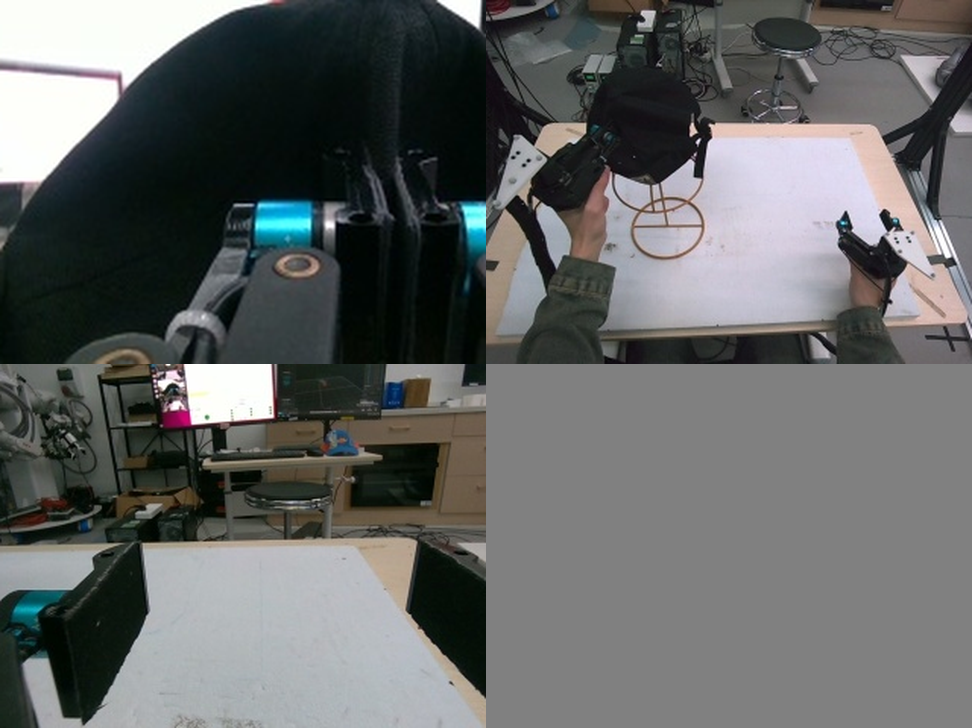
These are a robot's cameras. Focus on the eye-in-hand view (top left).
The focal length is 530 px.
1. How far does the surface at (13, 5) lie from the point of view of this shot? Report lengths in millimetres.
2898 millimetres
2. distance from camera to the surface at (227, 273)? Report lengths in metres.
0.082 metres
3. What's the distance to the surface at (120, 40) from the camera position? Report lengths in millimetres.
3108 millimetres
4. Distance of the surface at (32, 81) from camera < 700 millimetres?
No
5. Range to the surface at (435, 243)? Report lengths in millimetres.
83 millimetres
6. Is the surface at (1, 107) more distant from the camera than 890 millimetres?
Yes
